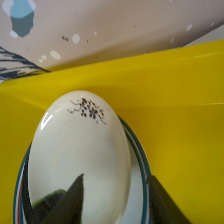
The gripper's remaining advance to be level with the flowered cream plate at (77, 145) is six centimetres.
In the left-right direction, the flowered cream plate at (77, 145) is displaced from the claw by four centimetres to the left.
